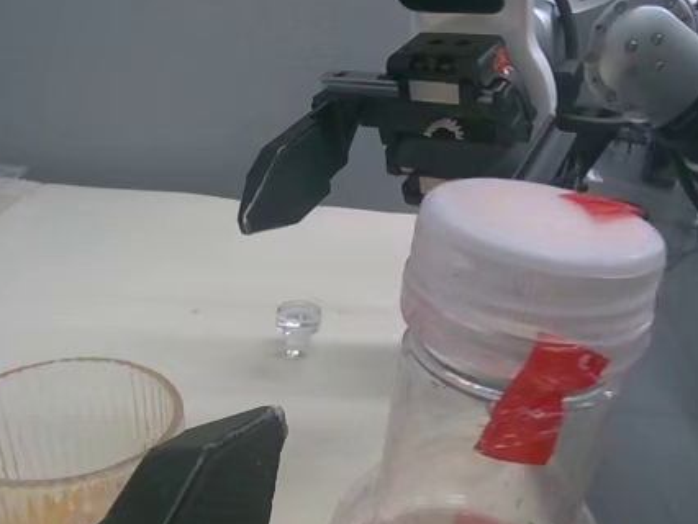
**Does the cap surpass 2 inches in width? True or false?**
False.

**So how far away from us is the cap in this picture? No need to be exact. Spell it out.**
Three inches.

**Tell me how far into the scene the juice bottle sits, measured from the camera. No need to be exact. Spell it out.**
Three inches.

